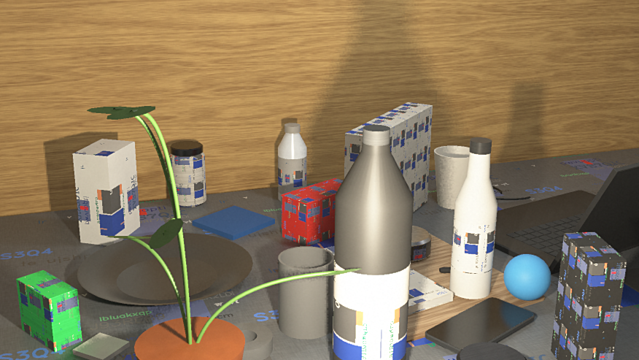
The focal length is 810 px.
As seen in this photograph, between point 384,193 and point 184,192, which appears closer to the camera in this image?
point 384,193

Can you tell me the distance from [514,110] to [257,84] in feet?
2.004

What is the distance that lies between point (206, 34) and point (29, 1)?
319mm

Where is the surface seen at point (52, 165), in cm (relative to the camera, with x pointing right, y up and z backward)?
(-49.7, 2.7, -150.4)

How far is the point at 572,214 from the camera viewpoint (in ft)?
4.849

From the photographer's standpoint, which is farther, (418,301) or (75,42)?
(75,42)

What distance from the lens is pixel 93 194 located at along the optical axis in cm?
132.5

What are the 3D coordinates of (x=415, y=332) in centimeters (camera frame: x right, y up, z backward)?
(12.8, -20.4, -107.6)

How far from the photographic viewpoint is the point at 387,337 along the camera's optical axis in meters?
0.916

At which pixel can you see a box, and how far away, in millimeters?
(587, 299), 924 millimeters

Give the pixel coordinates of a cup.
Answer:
(450, 173)

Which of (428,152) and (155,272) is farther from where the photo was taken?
(428,152)

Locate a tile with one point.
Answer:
[233,222]

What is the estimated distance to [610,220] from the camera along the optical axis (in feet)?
4.030

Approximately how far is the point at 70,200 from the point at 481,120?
2.930 ft

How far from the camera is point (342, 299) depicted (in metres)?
0.915

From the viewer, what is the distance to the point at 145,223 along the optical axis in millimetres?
1446

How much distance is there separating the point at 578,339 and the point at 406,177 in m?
0.552

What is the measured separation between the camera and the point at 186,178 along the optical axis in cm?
150.2

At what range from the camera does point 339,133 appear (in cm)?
168.9
